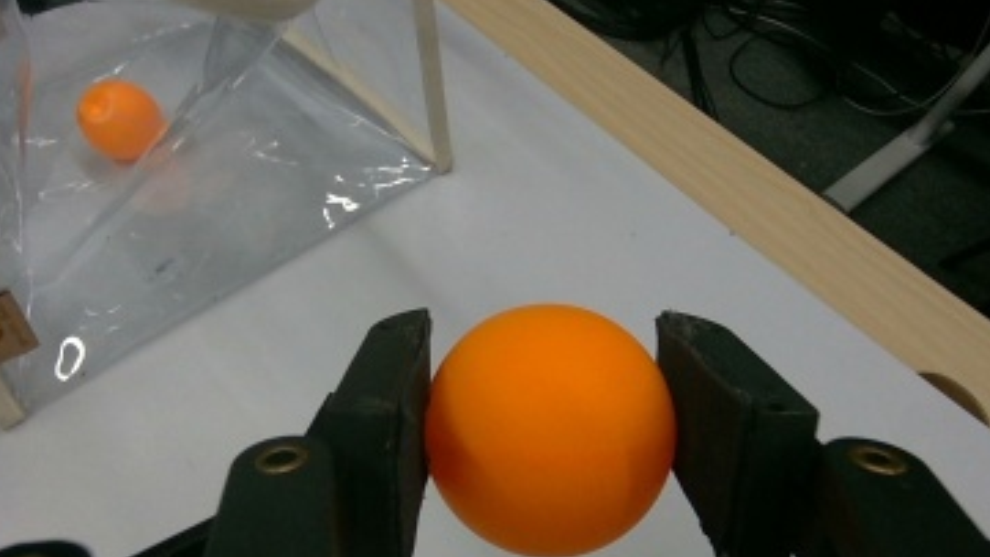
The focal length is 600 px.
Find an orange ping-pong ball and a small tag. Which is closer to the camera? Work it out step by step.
Orange ping-pong ball: pixel (119, 111), depth ~ 30.4 cm
Small tag: pixel (1, 333), depth ~ 23.4 cm
Comparison: 23.4 < 30.4
Closer to the camera: small tag
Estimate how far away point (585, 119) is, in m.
0.39
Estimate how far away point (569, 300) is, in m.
0.31
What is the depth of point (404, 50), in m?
0.40
